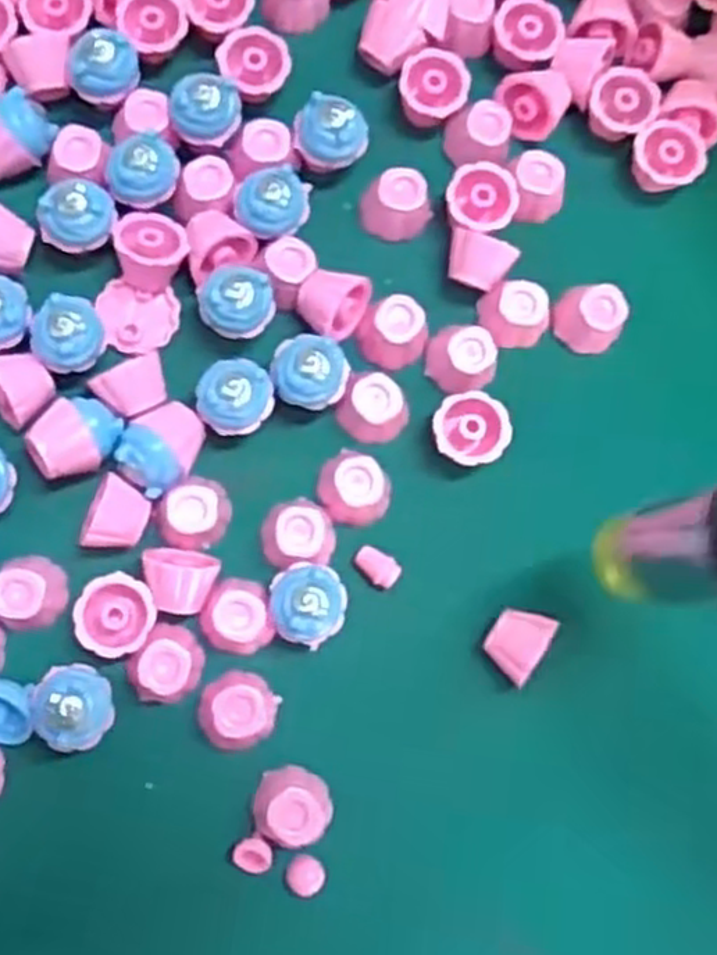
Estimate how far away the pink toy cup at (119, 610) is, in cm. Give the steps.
Edges: (114, 571), (114, 661)
Real size ≈ 2.4 cm
Apparent size = 661 - 571 = 90 px
Focal length ≈ 1000 px
Distance = focal length × real size / apparent size = 1000 × 2.4 / 90 = 26.7 cm
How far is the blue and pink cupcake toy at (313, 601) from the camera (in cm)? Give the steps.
Edges: (308, 563), (308, 649)
Real size ≈ 2.3 cm
Apparent size = 649 - 563 = 86 px
Distance = focal length × real size / apparent size = 1000 × 2.3 / 86 = 26.7 cm
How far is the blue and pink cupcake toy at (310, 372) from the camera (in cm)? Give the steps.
Edges: (269, 372), (350, 372)
Real size ≈ 2.2 cm
Apparent size = 350 - 269 = 81 px
Distance = focal length × real size / apparent size = 1000 × 2.2 / 81 = 27.2 cm
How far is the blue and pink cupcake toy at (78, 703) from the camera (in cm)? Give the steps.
Edges: (71, 664), (71, 754)
Real size ≈ 2.3 cm
Apparent size = 754 - 664 = 90 px
Distance = focal length × real size / apparent size = 1000 × 2.3 / 90 = 25.6 cm
